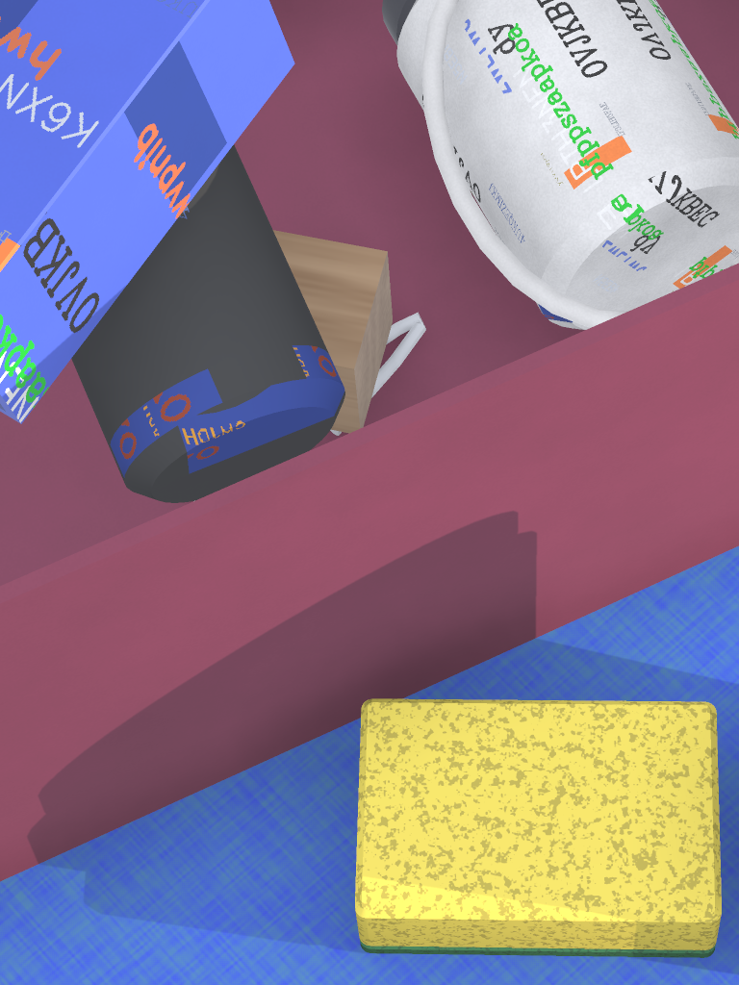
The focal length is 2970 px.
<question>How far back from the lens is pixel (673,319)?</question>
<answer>about 774 mm</answer>
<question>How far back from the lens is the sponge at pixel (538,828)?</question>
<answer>about 849 mm</answer>
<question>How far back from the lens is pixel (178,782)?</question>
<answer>about 883 mm</answer>
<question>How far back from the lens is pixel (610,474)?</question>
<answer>about 838 mm</answer>
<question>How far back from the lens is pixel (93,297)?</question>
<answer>about 817 mm</answer>
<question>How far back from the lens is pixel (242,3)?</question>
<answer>about 806 mm</answer>
